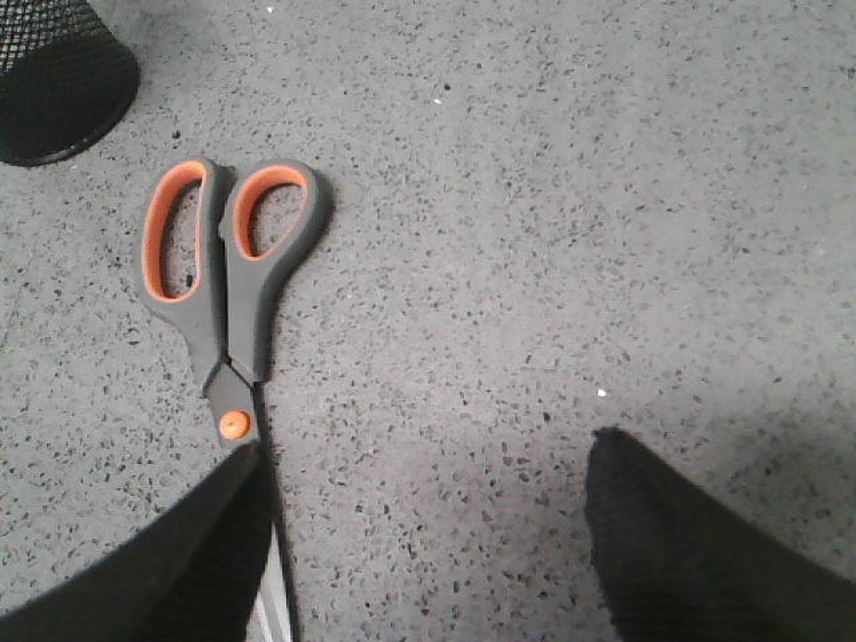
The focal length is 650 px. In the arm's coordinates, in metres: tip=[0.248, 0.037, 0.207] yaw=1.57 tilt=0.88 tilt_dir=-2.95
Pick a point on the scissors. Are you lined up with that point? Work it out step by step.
Scissors: pixel (224, 314)
Where the gripper would land if it went straight down: (508, 556)
Offset right in the picture ≈ -0.098 m
Offset up in the picture ≈ 0.088 m
Picture right, in the arm's axes = (cos(yaw), sin(yaw)) = (cos(1.57), sin(1.57)) = (0.001, 1.000)
Picture up, in the arm's axes = (-sin(yaw), cos(yaw)) = (-1.000, 0.001)
Move = offset right × picture right + offset up × picture up = -0.098 × (0.001, 1.000) + 0.088 × (-1.000, 0.001) = (-0.088, -0.098) m
Goal = tip + move = (0.248, 0.037) + (-0.088, -0.098) = (0.160, -0.061) m
Length of the move = √((-0.088)² + (-0.098)²) = 0.132 m
Lined up (within 0.02 m)? 0.132 ≥ 0.02, so no
